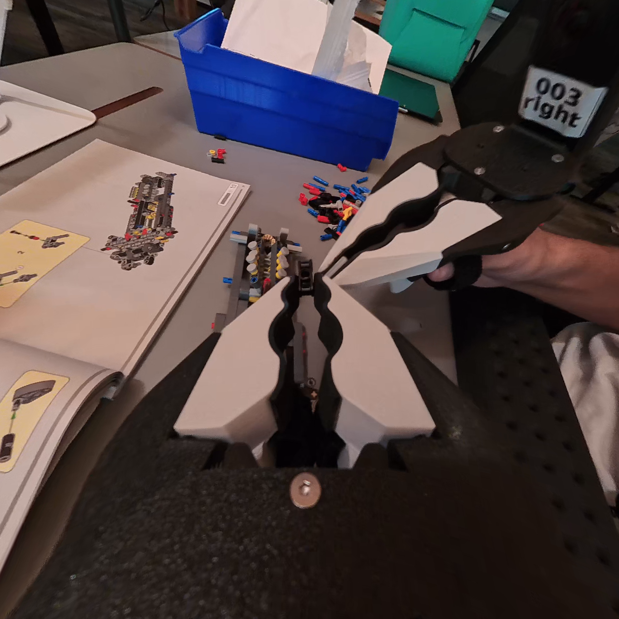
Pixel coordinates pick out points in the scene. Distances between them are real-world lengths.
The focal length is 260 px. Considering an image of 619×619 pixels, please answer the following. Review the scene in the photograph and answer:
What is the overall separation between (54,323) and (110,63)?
0.542 m

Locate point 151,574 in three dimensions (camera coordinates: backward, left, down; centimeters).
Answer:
(-4.0, 2.4, 4.1)

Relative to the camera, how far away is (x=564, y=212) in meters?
2.240

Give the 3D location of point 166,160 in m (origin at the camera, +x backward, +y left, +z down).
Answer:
(-0.329, 0.181, -0.189)

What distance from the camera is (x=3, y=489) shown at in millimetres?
120

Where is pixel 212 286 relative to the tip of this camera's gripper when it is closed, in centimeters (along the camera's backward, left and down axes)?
(-8.4, 8.9, -0.6)

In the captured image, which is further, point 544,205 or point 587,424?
point 587,424

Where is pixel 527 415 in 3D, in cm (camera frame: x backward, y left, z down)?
(-20.5, -17.2, 8.4)

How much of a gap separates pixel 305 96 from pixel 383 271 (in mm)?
326

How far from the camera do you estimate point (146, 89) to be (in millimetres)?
426

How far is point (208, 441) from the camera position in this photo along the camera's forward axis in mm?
62

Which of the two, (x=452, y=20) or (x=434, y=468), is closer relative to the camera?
(x=434, y=468)

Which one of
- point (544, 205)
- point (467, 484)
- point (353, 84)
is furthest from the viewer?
point (353, 84)

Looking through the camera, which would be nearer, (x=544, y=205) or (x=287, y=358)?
(x=544, y=205)

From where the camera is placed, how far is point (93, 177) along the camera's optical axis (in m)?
0.280

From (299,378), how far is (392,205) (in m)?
0.135

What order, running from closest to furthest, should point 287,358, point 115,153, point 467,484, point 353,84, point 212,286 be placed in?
point 467,484
point 287,358
point 212,286
point 115,153
point 353,84

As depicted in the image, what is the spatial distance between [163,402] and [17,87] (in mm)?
544

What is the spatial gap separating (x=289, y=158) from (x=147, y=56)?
40.3cm

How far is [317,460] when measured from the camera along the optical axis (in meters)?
0.171

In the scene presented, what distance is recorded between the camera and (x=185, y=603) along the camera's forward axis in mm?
38

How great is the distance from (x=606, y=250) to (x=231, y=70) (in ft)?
1.420

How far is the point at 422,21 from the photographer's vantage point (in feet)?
2.844

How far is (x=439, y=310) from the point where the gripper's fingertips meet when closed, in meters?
0.191

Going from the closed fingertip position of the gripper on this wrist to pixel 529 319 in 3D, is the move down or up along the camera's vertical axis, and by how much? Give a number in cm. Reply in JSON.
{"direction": "down", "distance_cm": 2.5}

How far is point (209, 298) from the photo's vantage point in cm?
22.9

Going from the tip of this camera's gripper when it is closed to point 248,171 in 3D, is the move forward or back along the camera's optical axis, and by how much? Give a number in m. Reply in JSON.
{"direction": "forward", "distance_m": 0.203}
